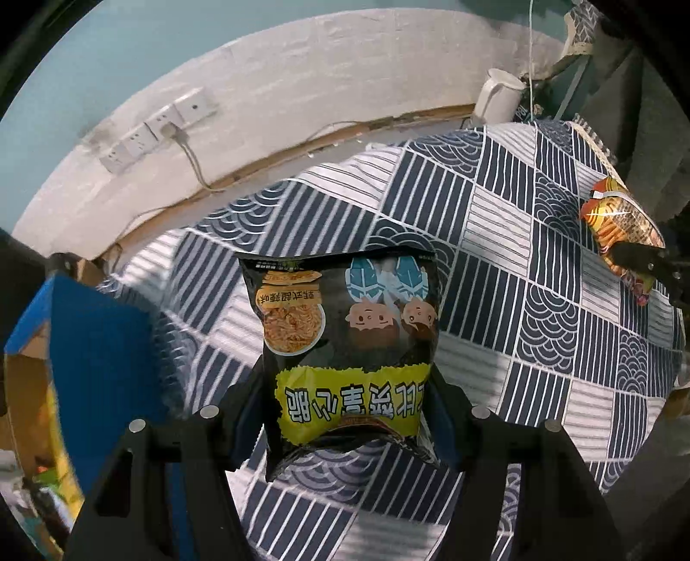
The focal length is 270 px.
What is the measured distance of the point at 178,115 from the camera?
44.4 cm

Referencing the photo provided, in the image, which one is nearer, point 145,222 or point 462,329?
point 462,329

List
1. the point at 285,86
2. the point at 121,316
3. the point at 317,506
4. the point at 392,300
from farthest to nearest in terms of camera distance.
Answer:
the point at 285,86 > the point at 121,316 > the point at 317,506 > the point at 392,300

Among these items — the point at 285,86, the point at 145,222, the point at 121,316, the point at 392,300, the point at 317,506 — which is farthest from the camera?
the point at 145,222

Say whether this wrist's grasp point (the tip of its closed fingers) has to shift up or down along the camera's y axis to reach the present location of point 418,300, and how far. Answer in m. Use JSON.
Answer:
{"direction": "up", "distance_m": 0.031}

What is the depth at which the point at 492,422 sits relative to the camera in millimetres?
67

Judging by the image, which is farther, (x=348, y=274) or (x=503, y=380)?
(x=503, y=380)

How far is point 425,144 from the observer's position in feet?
0.713

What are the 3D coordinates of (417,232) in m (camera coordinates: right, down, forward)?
(0.061, -0.048, 0.208)

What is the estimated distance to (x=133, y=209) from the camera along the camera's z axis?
60.8 centimetres

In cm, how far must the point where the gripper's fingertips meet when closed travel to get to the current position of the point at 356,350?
4.5

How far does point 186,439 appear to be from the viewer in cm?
5.8

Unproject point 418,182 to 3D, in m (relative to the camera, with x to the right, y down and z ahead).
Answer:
(0.066, -0.096, 0.214)

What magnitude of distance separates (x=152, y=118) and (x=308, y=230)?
23.74 inches

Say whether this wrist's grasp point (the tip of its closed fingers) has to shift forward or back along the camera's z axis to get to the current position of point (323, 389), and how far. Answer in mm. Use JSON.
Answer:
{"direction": "back", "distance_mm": 47}

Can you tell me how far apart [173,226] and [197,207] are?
0.343ft

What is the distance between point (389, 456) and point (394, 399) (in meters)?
0.108

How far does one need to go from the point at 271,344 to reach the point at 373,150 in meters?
0.203

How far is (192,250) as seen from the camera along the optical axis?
198mm

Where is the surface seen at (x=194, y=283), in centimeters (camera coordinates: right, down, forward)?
(-12.0, -0.6, 19.1)

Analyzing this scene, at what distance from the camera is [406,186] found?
0.700ft

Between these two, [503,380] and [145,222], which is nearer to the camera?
[503,380]

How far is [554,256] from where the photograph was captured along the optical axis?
201mm

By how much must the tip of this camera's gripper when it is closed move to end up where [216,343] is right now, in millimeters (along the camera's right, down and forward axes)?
(-93, 4, 46)

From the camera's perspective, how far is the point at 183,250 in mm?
198

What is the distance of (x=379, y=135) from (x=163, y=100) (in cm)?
63.9
